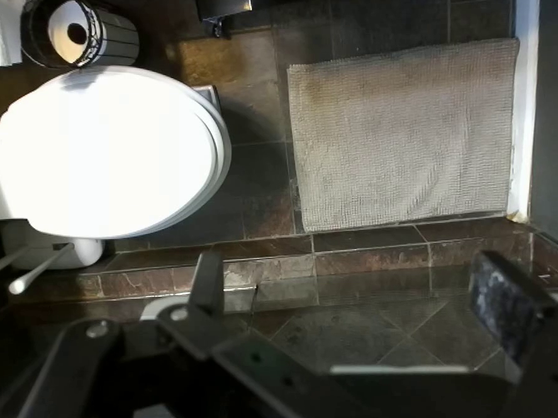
Prompt: How far is the pale mat at (x=404, y=134) located from the tiled floor at (x=260, y=197)?
Response: Just about 0.44 m.

Prompt: How far is the spot at (x=51, y=406) located from the spot at (x=358, y=59)?
Response: Just about 1.25 m.

Prompt: How far is the spot at (x=57, y=214) located from the spot at (x=396, y=316)?
Response: Just about 0.95 m.

Prompt: How far is the spot at (x=309, y=37) located from the spot at (x=347, y=80)?
Response: Just about 0.15 m.

Prompt: Distance from camera: which is greater, the spot at (x=309, y=37) or the spot at (x=51, y=406)?
Response: The spot at (x=309, y=37) is the farther one.

Prompt: Give me the range from the camera to the tiled floor at (x=260, y=197).
Response: About 1.37 m from the camera.

Prompt: How far is the spot at (x=347, y=80) from where the picture was taken?
Response: Approximately 1.25 m.

Prompt: Tell me the distance from the viewpoint to the pale mat at (x=404, y=134).
Response: Maybe 1.29 m.

